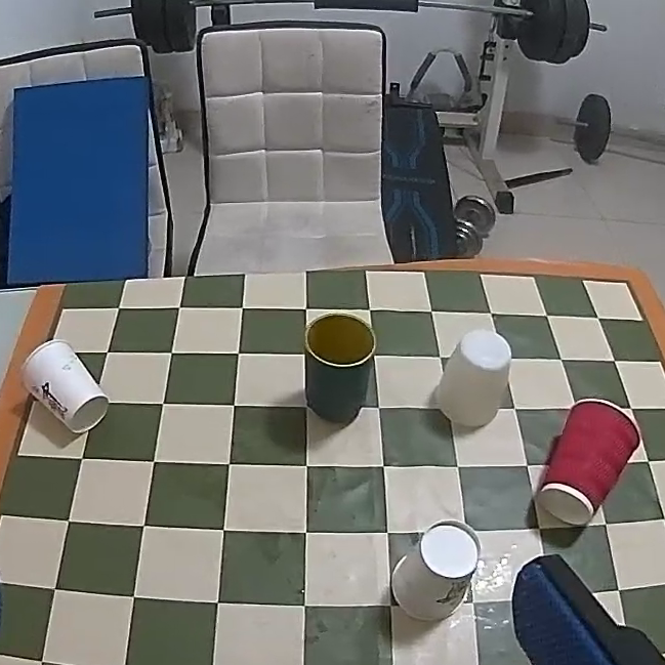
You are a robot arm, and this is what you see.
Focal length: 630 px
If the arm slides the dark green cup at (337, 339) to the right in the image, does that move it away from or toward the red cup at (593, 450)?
toward
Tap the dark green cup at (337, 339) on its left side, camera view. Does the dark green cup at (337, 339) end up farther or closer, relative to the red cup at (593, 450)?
closer
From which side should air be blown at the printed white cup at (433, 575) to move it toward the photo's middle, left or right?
right
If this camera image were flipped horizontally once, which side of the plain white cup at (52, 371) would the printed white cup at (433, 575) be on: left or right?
left
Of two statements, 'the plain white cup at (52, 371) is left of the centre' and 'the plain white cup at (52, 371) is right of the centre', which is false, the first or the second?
the second
